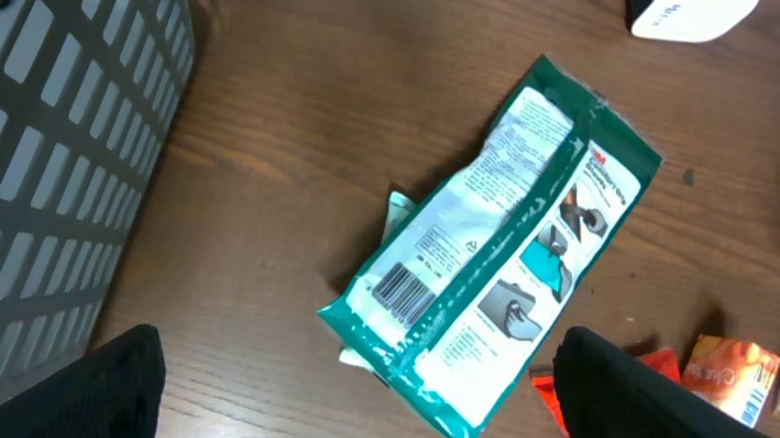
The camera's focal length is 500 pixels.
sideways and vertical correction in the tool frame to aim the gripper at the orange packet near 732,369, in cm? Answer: The alignment correction needed for the orange packet near 732,369 in the tool frame is 27.0 centimeters to the right and 20.4 centimeters down.
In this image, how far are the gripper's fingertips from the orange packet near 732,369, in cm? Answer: The fingertips are 38.6 centimeters from the orange packet near 732,369.
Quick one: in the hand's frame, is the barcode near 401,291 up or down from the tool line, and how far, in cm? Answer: For the arm to point straight at the barcode near 401,291, its up/down shift in the gripper frame is 14.6 centimeters down.
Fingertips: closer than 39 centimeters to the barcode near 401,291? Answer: yes
